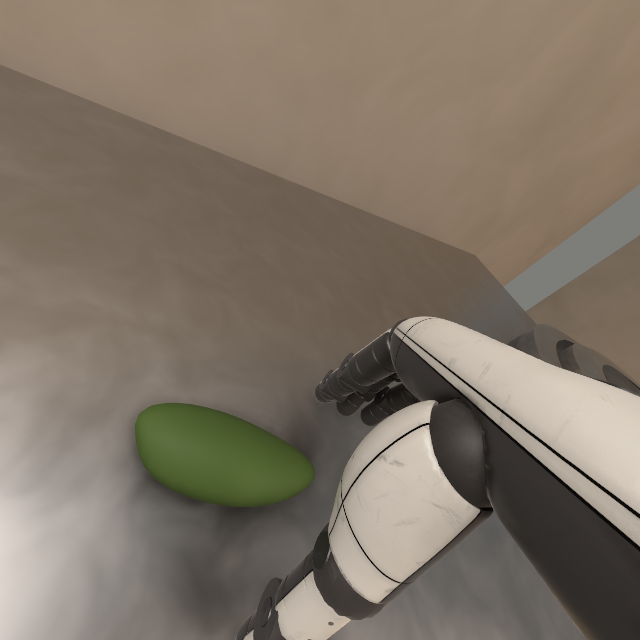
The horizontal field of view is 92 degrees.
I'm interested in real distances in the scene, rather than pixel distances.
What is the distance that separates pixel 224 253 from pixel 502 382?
0.334 metres

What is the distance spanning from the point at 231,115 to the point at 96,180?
15.70 inches

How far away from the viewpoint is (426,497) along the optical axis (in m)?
0.089

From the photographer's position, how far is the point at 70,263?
0.248 metres

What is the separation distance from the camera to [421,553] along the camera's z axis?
0.305 feet

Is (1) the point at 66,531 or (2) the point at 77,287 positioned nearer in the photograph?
(1) the point at 66,531

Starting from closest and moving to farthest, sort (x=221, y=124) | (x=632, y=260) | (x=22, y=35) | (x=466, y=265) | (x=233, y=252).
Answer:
(x=233, y=252)
(x=22, y=35)
(x=221, y=124)
(x=466, y=265)
(x=632, y=260)

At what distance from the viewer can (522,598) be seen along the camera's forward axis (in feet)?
0.951

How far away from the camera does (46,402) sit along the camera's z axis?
18.4 centimetres

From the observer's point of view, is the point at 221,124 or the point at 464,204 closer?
the point at 221,124

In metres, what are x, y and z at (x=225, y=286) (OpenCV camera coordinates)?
(-0.101, -0.036, 0.330)

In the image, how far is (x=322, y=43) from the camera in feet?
1.893

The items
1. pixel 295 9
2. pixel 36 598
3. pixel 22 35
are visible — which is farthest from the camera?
pixel 295 9

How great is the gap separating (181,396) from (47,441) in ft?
0.252

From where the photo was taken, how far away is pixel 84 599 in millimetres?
146

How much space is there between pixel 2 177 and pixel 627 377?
1.079m

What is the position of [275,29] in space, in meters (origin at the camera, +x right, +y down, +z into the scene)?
(-0.077, -0.505, 0.534)

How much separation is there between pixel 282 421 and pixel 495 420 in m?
0.208

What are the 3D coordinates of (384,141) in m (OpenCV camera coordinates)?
(0.168, -0.464, 0.800)

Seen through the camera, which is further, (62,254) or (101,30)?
(101,30)

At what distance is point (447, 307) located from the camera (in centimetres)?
66.5

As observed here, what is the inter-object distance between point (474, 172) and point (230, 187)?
2.989ft

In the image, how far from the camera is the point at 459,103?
0.794 m
